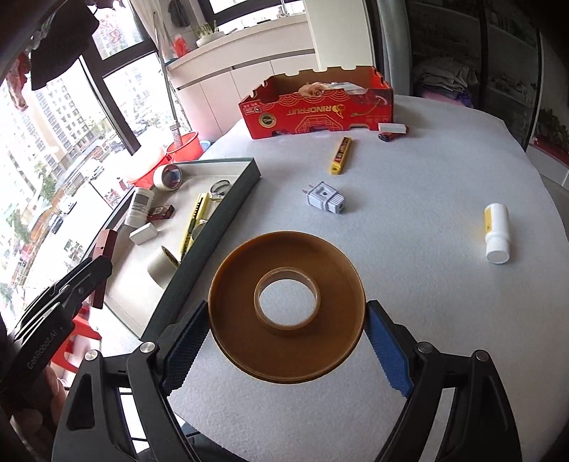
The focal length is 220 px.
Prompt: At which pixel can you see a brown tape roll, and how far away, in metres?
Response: x=286, y=307, 0.201 m

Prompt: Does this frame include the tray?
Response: yes

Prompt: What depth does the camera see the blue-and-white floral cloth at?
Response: I don't see any blue-and-white floral cloth in this image.

